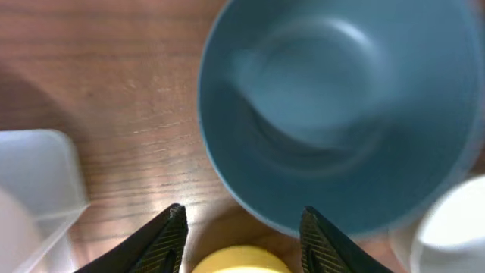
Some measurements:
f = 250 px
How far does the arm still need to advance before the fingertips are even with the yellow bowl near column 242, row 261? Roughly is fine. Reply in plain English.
Along where the gripper points, the separation between its tips and the yellow bowl near column 242, row 261 is 2 in.
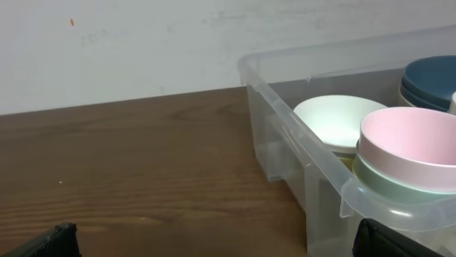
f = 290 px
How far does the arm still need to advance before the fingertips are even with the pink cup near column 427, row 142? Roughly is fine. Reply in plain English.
Along where the gripper points, the separation between its tips and the pink cup near column 427, row 142 is 4 in.
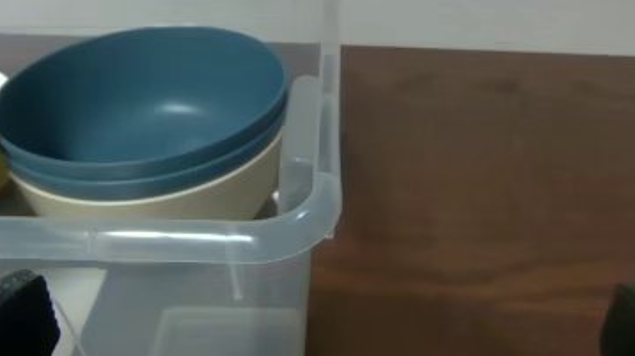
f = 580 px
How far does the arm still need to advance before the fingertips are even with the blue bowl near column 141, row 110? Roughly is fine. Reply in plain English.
Along where the gripper points, the separation between its tips and the blue bowl near column 141, row 110 is 12 in.
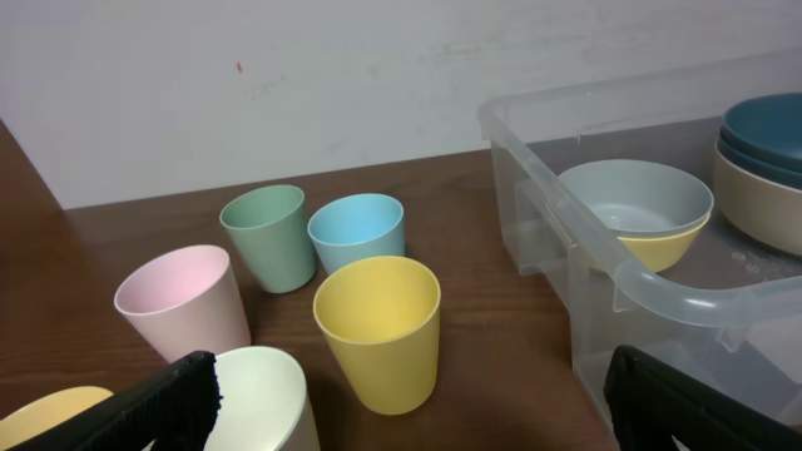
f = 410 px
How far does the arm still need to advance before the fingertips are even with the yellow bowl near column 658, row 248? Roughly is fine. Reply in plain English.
Along where the gripper points, the separation between its tips and the yellow bowl near column 658, row 248 is 7 in.
